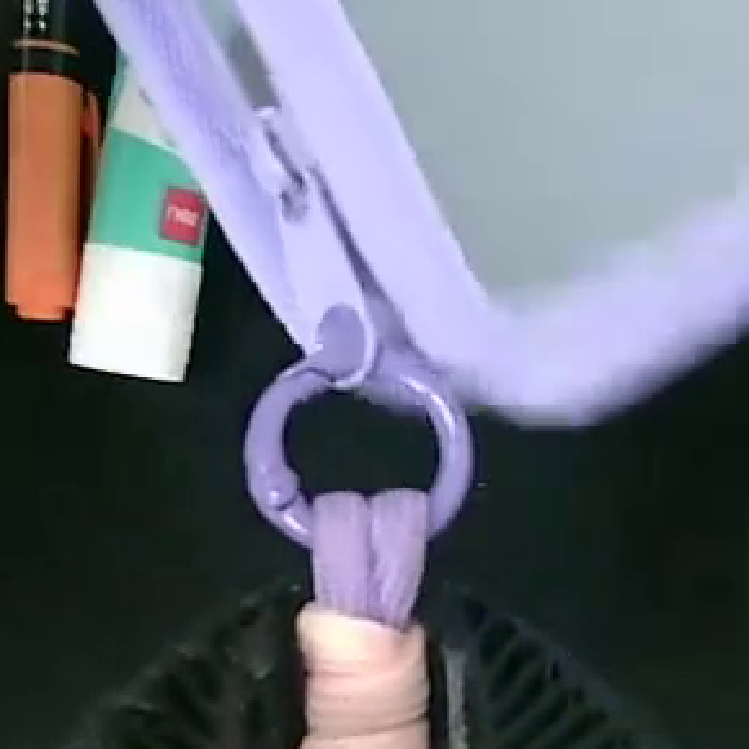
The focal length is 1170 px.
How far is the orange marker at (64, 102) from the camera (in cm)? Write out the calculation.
True span ≈ 1.5 cm
Endpoints: (11, 99), (99, 105)
Span in the image = √((99 - 11)² + (105 - 99)²) = 88 px
Distance from the camera = focal length · true span / span in the image = 1170 · 1.5 / 88 = 19.9 cm
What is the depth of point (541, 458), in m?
0.227
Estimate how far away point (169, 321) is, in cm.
20.2
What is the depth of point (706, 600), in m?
0.235
